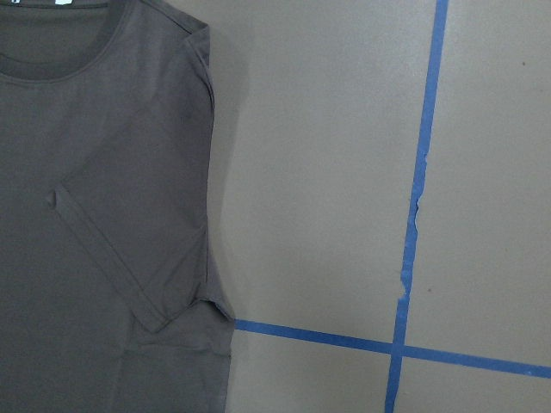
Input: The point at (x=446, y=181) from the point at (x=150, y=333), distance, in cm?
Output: 30.9 cm
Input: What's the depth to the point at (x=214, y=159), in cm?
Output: 38.0 cm
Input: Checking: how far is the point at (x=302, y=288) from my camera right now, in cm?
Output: 36.7 cm
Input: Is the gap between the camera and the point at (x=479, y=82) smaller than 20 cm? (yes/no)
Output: no
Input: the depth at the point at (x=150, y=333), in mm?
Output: 380 mm
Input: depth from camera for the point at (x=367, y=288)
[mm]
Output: 360 mm
